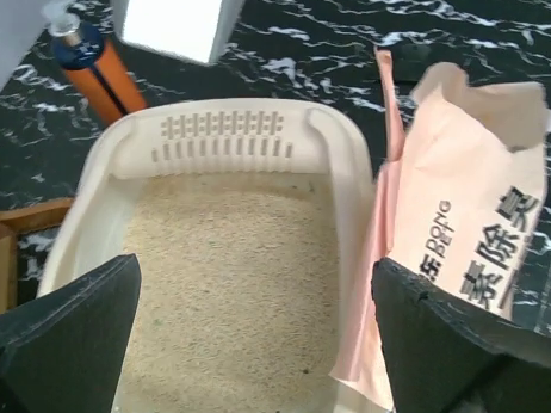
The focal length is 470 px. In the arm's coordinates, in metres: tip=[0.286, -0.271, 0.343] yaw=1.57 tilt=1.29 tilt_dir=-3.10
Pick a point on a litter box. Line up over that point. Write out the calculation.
Litter box: pixel (226, 135)
Going straight down, the gripper lands at: (302, 365)
Offset right in the picture ≈ -0.064 m
Offset up in the picture ≈ 0.206 m
Picture right, in the arm's axes = (cos(yaw), sin(yaw)) = (cos(1.57), sin(1.57)) = (0.001, 1.000)
Picture up, in the arm's axes = (-sin(yaw), cos(yaw)) = (-1.000, 0.001)
Move = offset right · picture right + offset up · picture up = -0.064 · (0.001, 1.000) + 0.206 · (-1.000, 0.001) = (-0.206, -0.064) m
Target = tip + move = (0.286, -0.271) + (-0.206, -0.064) = (0.080, -0.335) m
Length of the move = √((-0.206)² + (-0.064)²) = 0.216 m
Lined up before moving (within 0.02 m)? 0.216 ≥ 0.02, so no
